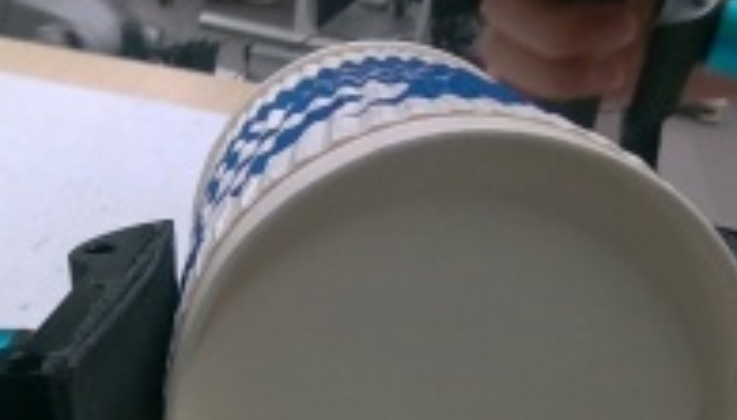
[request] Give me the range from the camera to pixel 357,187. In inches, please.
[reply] 3.0
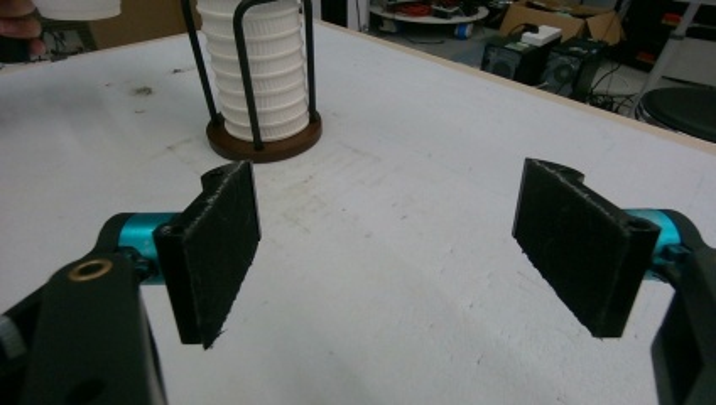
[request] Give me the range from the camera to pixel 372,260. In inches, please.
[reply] 9.2
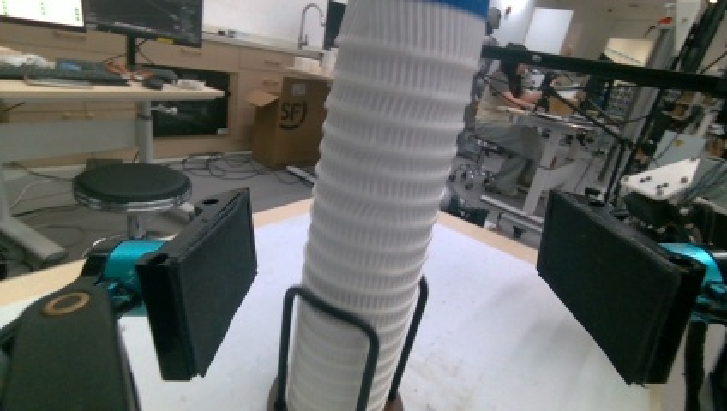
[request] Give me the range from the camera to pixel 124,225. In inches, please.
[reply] 66.4
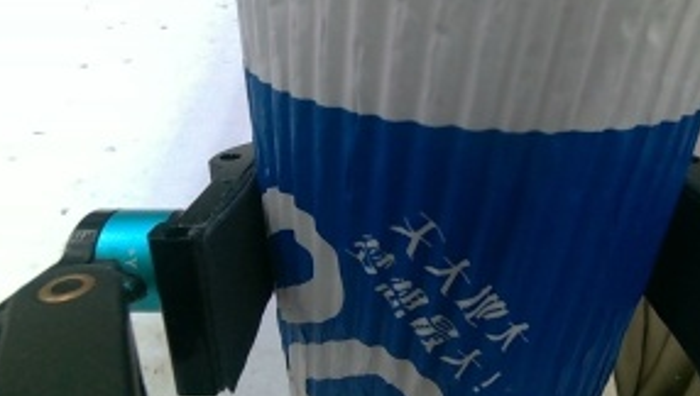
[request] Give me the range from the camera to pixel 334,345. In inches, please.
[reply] 3.2
